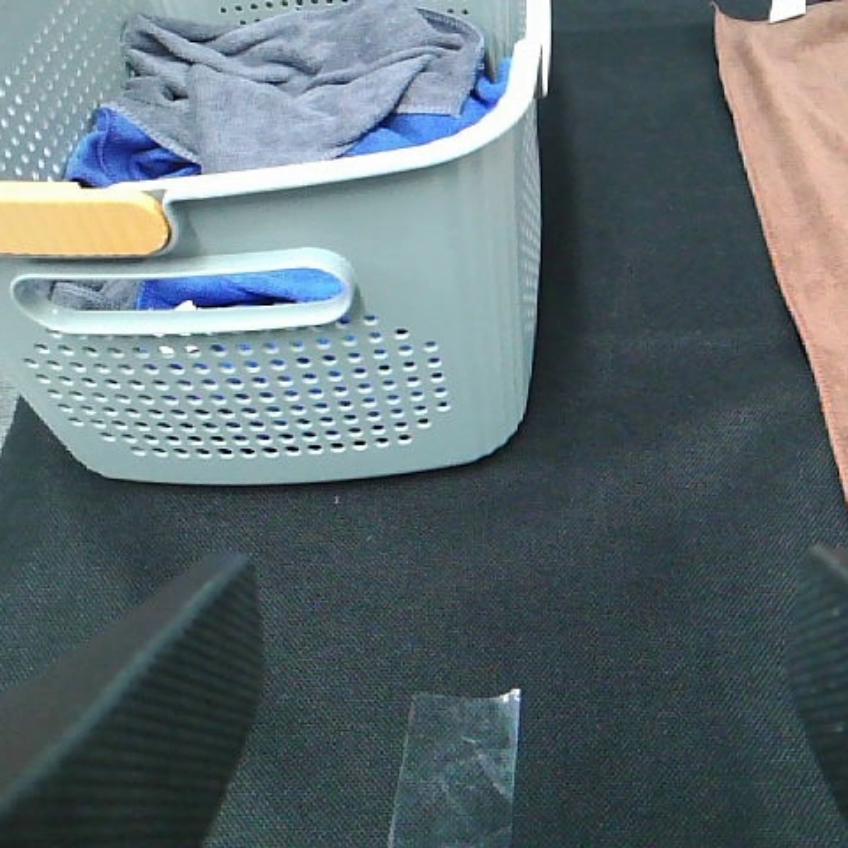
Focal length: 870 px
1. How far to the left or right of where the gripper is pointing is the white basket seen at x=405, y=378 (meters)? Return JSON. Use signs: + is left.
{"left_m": 0.046}
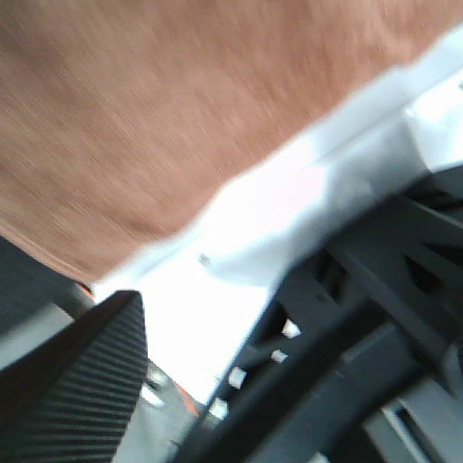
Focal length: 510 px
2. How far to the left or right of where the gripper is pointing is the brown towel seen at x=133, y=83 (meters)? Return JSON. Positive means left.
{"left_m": 0.055}
